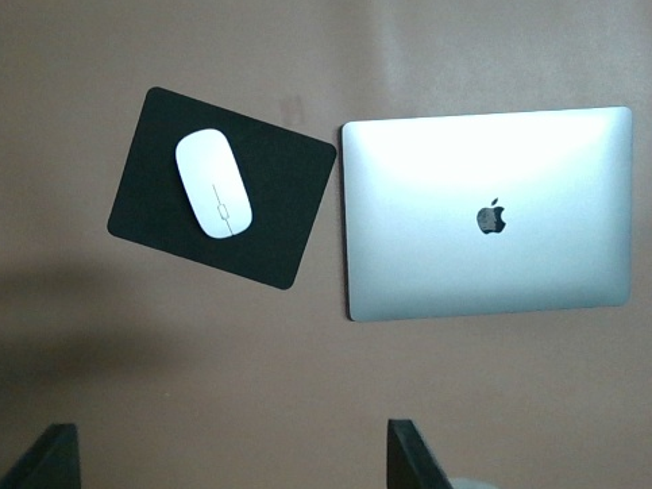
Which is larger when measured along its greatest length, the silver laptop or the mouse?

the silver laptop

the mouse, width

roughly 56 mm

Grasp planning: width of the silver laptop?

roughly 208 mm

